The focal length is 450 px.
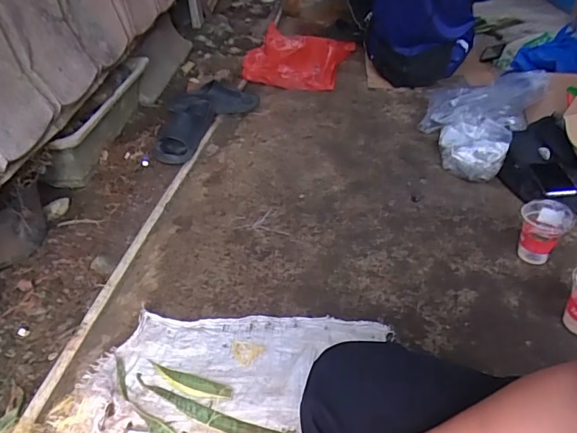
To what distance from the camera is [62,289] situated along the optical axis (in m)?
0.941

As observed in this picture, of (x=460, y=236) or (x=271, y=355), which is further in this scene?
(x=460, y=236)

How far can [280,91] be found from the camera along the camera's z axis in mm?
1644

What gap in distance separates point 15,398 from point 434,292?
2.531ft

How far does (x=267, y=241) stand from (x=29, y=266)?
0.514m

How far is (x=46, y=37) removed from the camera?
2.836 feet

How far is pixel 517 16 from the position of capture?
2.417 m

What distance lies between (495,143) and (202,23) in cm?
112.4

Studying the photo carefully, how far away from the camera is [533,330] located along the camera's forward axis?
2.658 feet

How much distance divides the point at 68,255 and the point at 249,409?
0.548 meters

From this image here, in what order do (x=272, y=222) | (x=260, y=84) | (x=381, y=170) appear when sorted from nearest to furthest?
(x=272, y=222)
(x=381, y=170)
(x=260, y=84)

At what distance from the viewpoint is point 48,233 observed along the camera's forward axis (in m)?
1.049

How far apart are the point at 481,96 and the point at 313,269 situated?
81.4 cm

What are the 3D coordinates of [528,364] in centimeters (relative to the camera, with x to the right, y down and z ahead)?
(41.4, 25.6, 78.6)

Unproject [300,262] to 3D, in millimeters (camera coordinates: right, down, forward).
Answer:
(26, 100, 984)

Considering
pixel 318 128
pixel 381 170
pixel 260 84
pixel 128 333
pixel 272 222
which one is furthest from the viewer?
pixel 260 84

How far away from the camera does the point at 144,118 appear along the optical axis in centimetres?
138.2

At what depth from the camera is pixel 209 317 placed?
2.828ft

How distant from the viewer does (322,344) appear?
0.813 m

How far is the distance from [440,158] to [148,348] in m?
0.920

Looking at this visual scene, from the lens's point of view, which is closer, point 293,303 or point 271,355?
point 271,355

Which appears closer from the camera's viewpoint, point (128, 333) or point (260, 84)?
point (128, 333)

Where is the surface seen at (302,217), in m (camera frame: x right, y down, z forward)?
(0.033, 0.003, 1.093)
